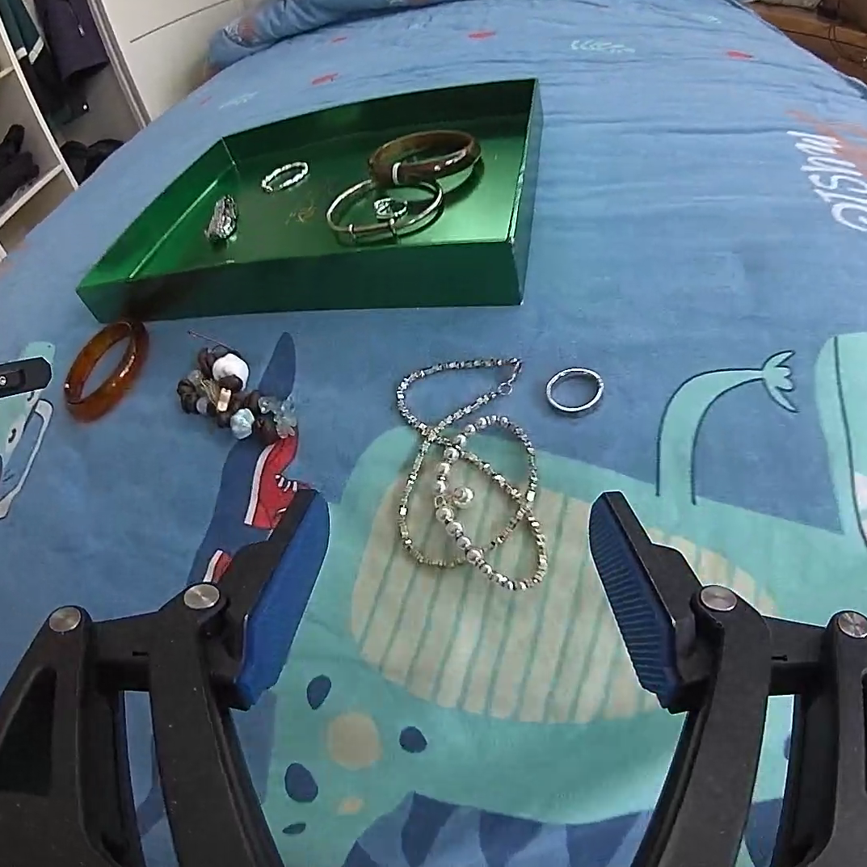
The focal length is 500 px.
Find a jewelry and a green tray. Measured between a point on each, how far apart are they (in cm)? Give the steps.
Jewelry: at (570, 372), depth ≈ 18.5 cm
Green tray: at (468, 274), depth ≈ 20.7 cm
Offset in the image plane ≈ 5.6 cm
Depth offset = 20.7 - 18.5 = 2.2 cm
Straight-line distance = √(offset in the image plane² + depth offset²) = √(5.6² + 2.2²) = 6.0 cm
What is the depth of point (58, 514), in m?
0.196
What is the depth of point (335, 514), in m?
0.170
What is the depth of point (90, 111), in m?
1.206
